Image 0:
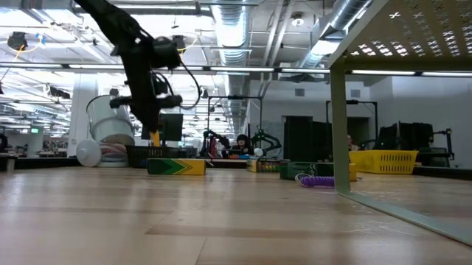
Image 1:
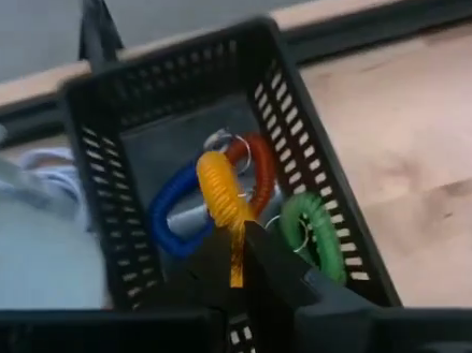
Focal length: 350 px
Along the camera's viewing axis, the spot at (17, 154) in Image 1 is 200 millimetres out.
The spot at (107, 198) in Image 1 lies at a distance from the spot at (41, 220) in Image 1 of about 43 millimetres.
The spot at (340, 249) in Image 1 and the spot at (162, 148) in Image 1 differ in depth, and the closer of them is the spot at (340, 249) in Image 1.
